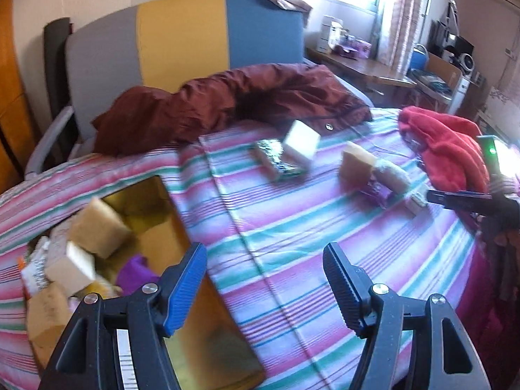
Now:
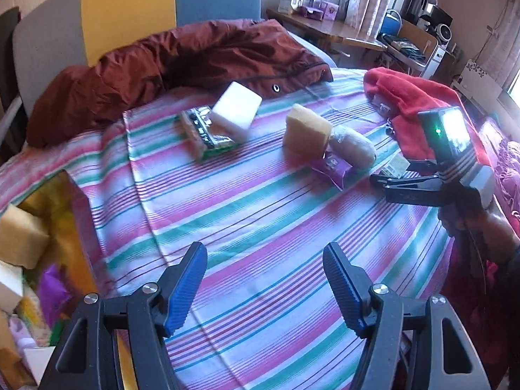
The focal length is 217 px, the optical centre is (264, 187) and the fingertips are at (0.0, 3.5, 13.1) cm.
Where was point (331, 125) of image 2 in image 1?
[375, 158]
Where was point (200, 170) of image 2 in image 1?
[276, 190]
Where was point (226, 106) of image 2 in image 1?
[294, 140]
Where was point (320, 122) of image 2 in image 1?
[367, 156]
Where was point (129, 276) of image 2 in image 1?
[219, 267]
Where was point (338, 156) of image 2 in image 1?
[380, 183]
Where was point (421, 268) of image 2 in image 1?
[445, 274]
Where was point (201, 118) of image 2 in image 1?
[273, 148]
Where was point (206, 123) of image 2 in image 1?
[277, 153]
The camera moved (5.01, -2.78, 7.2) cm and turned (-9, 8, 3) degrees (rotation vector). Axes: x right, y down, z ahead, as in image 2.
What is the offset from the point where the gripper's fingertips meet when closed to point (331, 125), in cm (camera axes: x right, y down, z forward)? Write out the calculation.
Same point in image 1: (375, 158)
Lens distortion: too large to triangulate
Depth ≈ 27.6 cm
Right of the camera ≈ 9.0 cm
Down from the camera ≈ -8.4 cm
Offset = (right, down, depth) - fingertips = (9.0, -8.4, 27.6) - (0.0, 3.5, 13.1) = (9.0, -11.9, 14.5) cm
Between the fingers? no
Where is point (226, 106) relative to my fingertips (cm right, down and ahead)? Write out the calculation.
Same point in image 1: (294, 140)
Lens distortion: too large to triangulate
Depth ≈ 28.7 cm
Right of the camera ≈ -5.4 cm
Down from the camera ≈ -11.4 cm
Offset = (right, down, depth) - fingertips = (-5.4, -11.4, 28.7) - (0.0, 3.5, 13.1) = (-5.4, -14.9, 15.6) cm
Between the fingers? no
